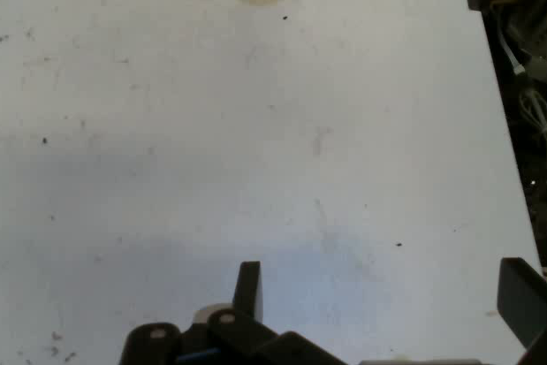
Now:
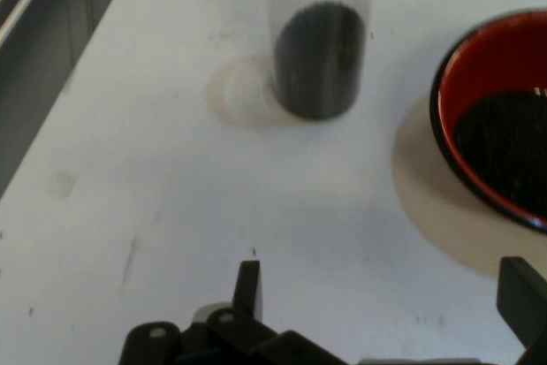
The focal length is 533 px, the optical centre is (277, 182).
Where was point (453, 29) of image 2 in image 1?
out of view
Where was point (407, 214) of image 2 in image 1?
out of view
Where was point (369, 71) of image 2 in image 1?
out of view
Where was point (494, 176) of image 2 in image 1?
out of view
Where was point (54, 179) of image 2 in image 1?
out of view
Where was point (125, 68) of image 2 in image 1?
out of view
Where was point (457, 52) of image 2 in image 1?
out of view
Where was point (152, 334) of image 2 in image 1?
on the gripper
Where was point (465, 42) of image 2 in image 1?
out of view
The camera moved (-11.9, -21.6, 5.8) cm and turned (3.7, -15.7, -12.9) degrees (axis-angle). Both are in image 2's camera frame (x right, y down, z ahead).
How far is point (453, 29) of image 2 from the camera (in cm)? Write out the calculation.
Match in image 1: out of view, so can't triangulate
Estimated depth: about 41.8 cm
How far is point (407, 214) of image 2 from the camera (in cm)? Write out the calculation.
Match in image 1: out of view, so can't triangulate
Estimated depth: about 35.0 cm
